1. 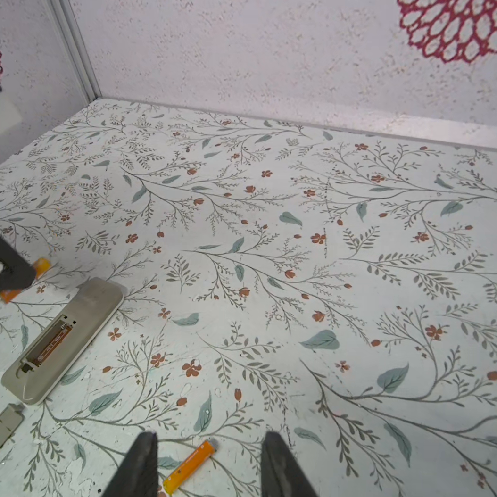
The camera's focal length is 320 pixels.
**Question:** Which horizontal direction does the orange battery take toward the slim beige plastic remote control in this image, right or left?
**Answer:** left

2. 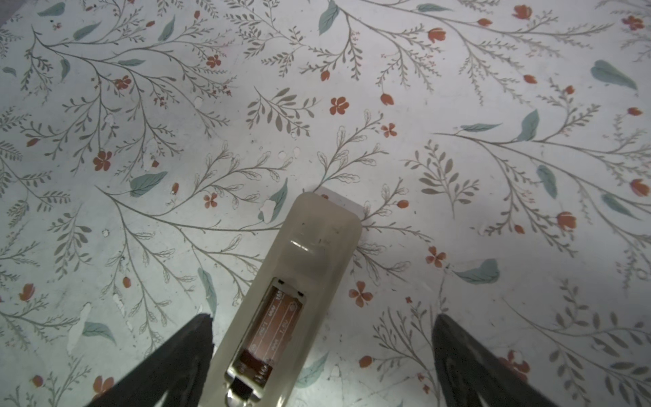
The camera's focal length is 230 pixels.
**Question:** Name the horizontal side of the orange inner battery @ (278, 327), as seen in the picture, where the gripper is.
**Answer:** right

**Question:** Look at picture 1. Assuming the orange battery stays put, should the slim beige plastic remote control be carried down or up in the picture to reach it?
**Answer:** down

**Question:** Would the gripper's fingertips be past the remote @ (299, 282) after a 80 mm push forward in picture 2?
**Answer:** yes

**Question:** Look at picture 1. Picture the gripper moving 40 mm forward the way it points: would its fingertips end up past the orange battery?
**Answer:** no

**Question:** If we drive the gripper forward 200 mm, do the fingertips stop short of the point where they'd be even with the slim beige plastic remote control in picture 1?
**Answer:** no

